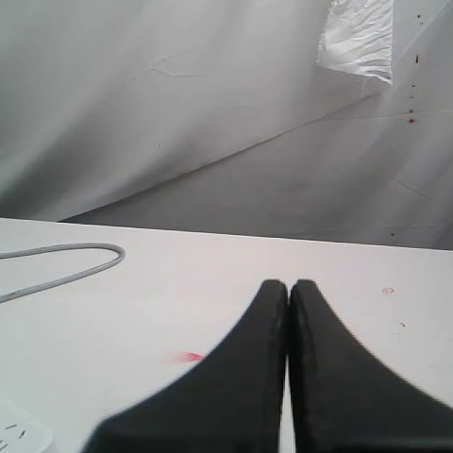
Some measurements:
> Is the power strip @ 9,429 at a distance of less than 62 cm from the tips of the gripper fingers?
yep
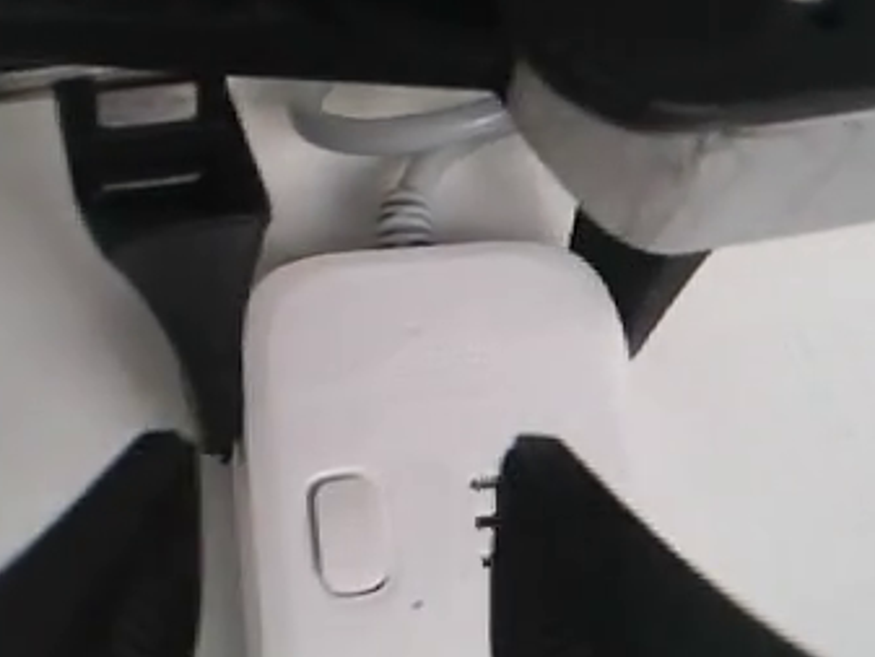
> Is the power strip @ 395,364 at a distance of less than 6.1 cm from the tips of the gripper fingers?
nope
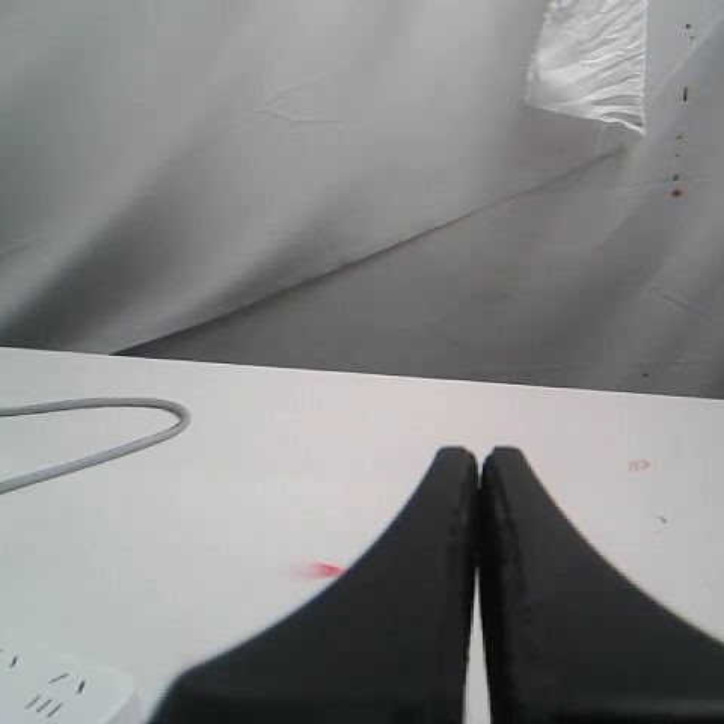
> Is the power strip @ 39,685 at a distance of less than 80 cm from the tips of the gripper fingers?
yep
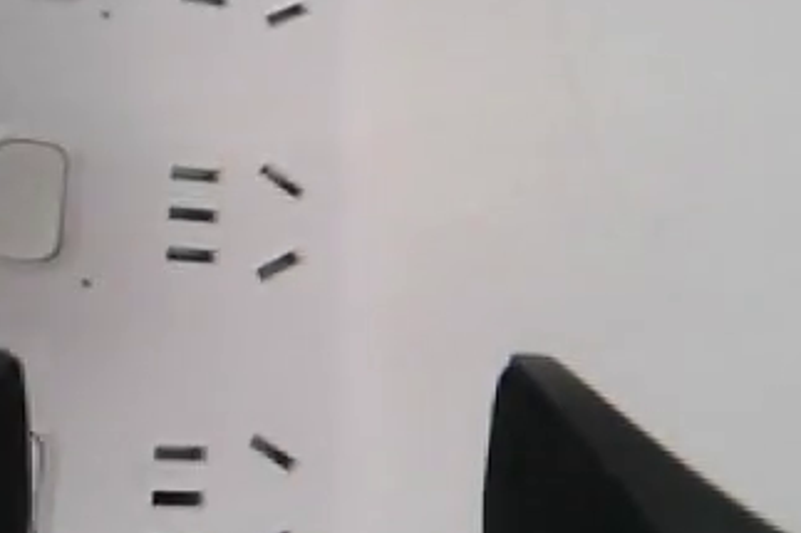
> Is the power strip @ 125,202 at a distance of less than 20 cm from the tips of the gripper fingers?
yep
